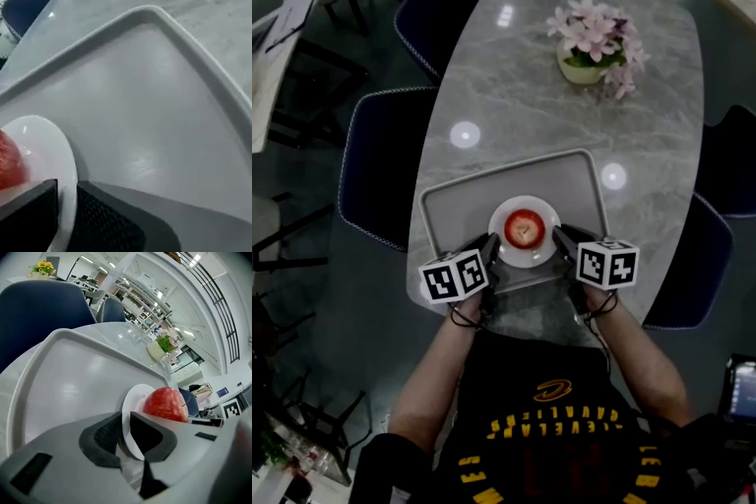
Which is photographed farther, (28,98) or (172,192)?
(28,98)

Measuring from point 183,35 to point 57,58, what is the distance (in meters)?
0.135

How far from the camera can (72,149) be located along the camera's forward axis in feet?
0.468

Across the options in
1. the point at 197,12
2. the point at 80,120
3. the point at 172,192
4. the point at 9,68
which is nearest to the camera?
the point at 172,192

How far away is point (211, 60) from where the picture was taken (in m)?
0.109

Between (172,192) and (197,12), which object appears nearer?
(172,192)

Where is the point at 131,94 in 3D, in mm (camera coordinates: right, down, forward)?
(5, -25, 145)

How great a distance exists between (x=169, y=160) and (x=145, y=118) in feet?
0.113

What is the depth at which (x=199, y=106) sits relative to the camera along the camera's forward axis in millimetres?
120

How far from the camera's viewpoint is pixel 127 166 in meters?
0.122

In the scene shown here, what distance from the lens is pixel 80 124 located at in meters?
0.151

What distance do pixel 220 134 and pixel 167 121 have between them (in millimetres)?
34

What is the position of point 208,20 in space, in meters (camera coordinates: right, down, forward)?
(0.090, -0.101, 0.165)

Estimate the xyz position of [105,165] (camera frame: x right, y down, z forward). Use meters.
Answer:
(-0.014, 0.028, 0.128)

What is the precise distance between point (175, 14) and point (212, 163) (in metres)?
0.166

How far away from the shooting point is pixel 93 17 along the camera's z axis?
258 mm

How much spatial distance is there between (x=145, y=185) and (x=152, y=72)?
86 mm

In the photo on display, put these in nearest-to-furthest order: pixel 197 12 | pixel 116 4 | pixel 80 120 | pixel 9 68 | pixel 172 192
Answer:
pixel 172 192 < pixel 80 120 < pixel 197 12 < pixel 116 4 < pixel 9 68

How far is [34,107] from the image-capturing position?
0.184 meters

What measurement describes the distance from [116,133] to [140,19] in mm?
120

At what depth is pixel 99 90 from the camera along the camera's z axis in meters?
0.159

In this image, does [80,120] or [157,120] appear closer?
[157,120]

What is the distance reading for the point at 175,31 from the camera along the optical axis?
0.134 m
